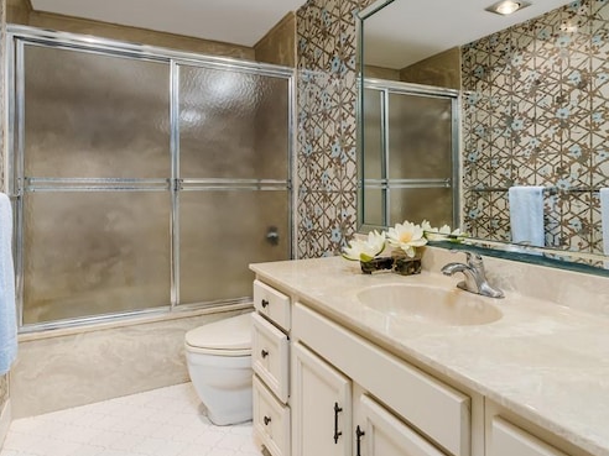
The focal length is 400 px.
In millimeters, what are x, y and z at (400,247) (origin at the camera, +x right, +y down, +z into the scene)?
(364, 73, 1483)

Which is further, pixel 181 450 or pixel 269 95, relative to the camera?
pixel 269 95

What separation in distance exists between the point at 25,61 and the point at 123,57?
44cm

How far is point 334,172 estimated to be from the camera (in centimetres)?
218

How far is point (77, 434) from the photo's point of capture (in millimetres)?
1977

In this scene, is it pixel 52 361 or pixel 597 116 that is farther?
pixel 52 361

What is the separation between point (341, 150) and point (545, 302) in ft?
4.23

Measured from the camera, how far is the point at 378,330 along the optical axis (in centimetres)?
90

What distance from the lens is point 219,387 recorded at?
195cm

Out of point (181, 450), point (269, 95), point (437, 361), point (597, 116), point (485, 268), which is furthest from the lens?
point (269, 95)

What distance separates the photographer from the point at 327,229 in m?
2.28

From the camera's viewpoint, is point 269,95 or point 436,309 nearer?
point 436,309

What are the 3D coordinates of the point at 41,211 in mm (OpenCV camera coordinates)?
(-1328, -85, 2126)

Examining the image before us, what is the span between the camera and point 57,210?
216cm

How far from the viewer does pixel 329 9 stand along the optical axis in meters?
2.17

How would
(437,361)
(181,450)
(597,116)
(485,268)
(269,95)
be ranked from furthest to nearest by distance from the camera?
(269,95) → (181,450) → (485,268) → (597,116) → (437,361)

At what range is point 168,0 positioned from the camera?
245cm

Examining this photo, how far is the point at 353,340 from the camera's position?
101 cm

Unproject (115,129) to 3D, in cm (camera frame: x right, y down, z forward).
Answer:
(-104, -55, 228)

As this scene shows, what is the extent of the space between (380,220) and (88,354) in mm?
1707

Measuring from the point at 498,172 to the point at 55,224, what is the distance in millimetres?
2127

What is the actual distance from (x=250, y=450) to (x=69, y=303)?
1240mm

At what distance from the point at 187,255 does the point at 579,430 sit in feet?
7.25
